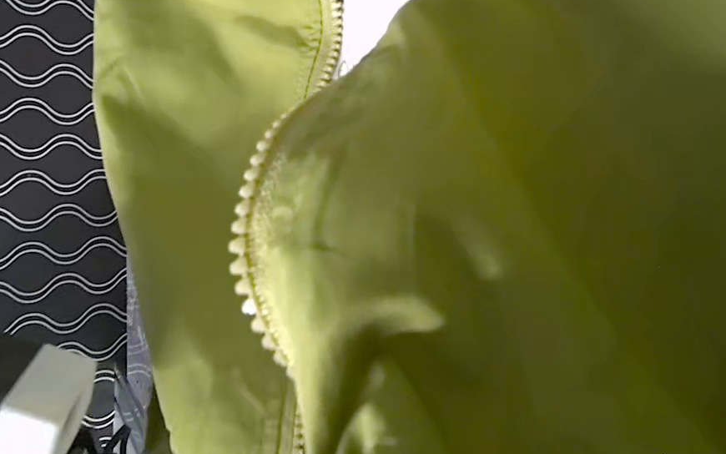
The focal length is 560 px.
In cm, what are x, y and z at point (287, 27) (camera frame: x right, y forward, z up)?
(-3.4, 24.1, 8.4)

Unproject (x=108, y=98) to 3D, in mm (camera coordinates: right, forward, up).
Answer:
(-131, 279, 63)

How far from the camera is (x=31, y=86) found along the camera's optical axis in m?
0.650

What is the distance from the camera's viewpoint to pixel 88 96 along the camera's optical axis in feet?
2.250

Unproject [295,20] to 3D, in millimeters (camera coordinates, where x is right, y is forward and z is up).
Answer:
(-30, 238, 86)

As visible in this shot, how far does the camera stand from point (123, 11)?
0.271 metres

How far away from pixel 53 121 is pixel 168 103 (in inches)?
19.47

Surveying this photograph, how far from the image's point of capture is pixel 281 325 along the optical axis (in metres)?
0.112

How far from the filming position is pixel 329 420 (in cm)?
9.2

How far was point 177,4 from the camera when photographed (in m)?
0.262

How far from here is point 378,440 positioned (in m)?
0.082

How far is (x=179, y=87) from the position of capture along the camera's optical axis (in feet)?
0.876

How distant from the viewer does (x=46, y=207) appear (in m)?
0.677
